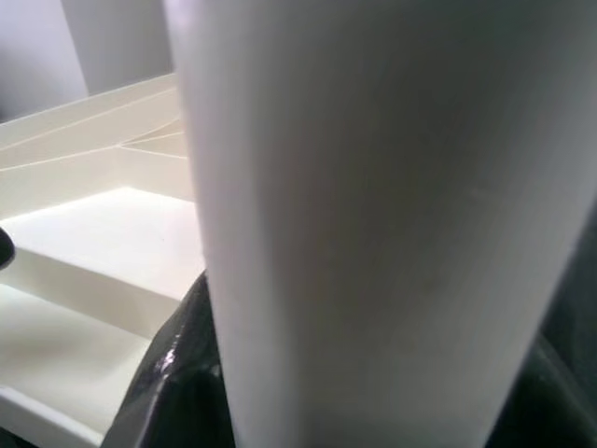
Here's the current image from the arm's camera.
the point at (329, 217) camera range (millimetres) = 49
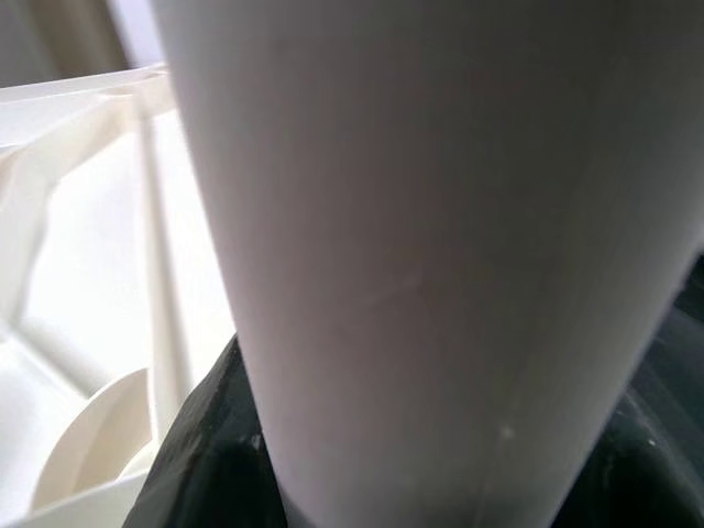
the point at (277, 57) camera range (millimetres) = 42
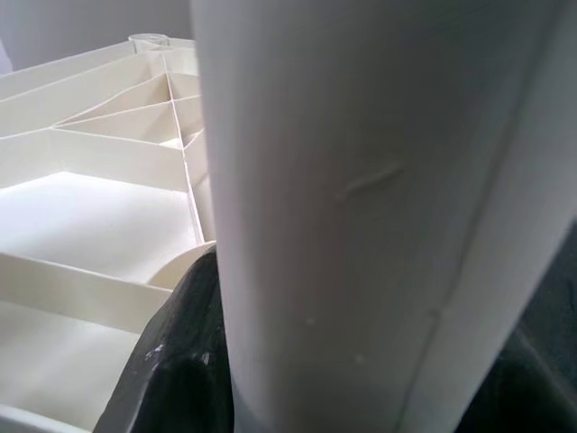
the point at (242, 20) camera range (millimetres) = 42
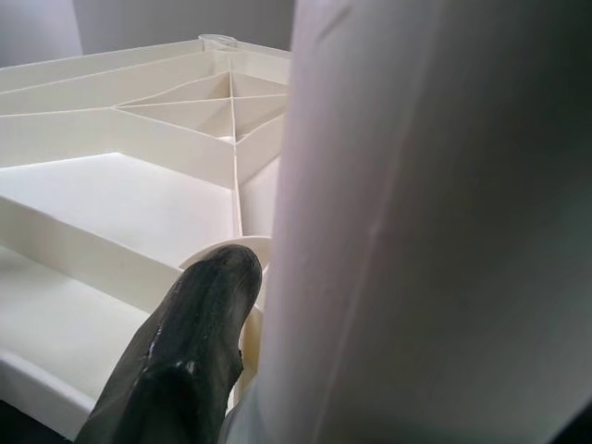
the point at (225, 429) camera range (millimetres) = 77
